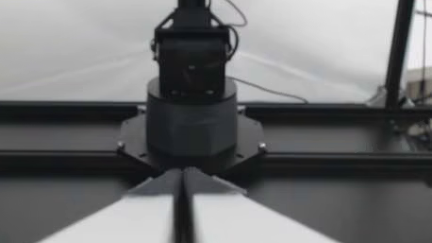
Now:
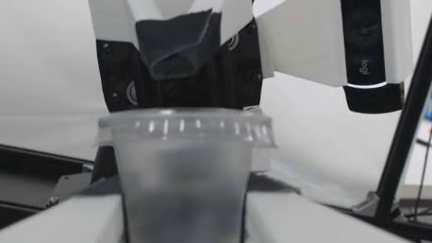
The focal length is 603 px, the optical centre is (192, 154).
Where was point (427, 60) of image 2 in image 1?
out of view
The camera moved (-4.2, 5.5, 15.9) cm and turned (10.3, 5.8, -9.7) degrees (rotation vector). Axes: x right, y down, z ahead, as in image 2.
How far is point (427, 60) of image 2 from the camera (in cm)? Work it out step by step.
In image 1: out of view, so can't triangulate
Depth ≈ 70.5 cm
